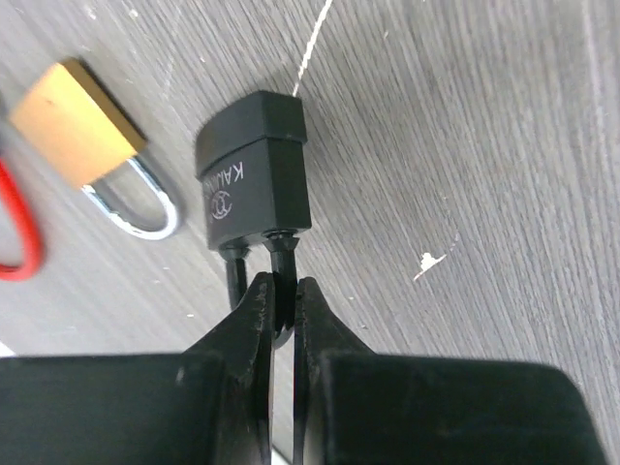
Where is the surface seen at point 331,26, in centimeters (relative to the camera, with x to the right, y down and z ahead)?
(0.7, -7.1, 14.5)

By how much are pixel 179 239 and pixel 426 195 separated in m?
0.152

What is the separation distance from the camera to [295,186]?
0.463 feet

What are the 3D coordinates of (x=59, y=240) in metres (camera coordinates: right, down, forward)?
(-0.190, 0.006, 0.306)

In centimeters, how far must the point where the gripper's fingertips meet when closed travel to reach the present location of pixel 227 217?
3.1

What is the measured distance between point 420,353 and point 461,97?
0.503 ft

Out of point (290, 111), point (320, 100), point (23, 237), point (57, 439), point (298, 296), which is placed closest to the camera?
point (57, 439)

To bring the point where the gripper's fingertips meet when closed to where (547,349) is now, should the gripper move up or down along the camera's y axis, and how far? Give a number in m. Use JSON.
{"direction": "down", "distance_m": 0.039}

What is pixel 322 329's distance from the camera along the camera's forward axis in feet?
0.307

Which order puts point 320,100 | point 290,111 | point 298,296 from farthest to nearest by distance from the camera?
point 320,100
point 290,111
point 298,296

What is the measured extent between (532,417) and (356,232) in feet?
0.561

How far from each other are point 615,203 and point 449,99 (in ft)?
0.230

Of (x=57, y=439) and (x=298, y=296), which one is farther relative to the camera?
(x=298, y=296)

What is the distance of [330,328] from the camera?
0.094 meters

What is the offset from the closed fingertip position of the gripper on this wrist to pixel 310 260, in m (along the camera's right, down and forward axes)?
(0.011, -0.004, 0.077)

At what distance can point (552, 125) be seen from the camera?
14.4 centimetres

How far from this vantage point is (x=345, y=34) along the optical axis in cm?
14.6

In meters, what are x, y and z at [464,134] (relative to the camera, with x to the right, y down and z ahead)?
(0.056, -0.036, 0.155)

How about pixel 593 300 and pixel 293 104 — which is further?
pixel 593 300

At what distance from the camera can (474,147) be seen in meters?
0.157

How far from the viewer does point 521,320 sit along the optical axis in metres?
0.204

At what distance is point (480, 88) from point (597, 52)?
3.2cm

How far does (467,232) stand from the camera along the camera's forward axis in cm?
18.2

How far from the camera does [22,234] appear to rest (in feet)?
0.973

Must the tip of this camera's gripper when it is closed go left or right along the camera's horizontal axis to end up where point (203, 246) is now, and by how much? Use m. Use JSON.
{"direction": "left", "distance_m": 0.054}

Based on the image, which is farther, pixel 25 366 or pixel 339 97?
pixel 339 97
